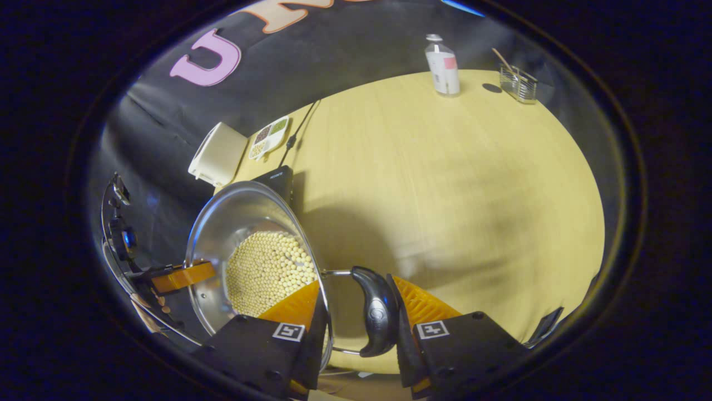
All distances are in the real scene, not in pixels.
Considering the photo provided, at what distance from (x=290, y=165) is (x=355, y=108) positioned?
15.6 cm

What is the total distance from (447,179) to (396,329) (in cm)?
15.7

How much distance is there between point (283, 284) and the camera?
17.2 centimetres

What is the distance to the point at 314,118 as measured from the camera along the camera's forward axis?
0.30 m

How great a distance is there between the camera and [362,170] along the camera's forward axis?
0.21 m

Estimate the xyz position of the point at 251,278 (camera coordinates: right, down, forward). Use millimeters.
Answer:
(-142, 112, 190)

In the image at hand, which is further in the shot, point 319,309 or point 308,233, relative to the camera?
point 308,233

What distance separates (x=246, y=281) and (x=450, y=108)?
399 millimetres

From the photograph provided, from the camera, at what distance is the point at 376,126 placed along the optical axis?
0.23m

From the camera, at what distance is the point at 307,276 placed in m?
0.17

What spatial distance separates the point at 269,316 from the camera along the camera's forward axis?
0.07 m

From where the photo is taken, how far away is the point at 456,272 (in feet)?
0.42

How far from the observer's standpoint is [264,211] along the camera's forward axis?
0.625ft

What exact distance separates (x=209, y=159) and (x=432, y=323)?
47.6cm

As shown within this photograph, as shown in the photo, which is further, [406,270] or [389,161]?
[389,161]

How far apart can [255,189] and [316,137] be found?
0.16 metres

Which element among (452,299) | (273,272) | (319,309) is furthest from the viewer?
(273,272)

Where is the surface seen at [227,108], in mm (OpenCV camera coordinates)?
(-370, -313, 336)

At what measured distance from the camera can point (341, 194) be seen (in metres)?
0.21

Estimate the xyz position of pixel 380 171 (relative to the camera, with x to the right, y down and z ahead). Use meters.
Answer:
(0.027, -0.043, 0.198)

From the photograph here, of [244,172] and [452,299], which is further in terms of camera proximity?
[244,172]

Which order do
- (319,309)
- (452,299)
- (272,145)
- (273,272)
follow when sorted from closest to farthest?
(319,309) → (452,299) → (273,272) → (272,145)

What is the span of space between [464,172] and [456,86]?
0.592ft
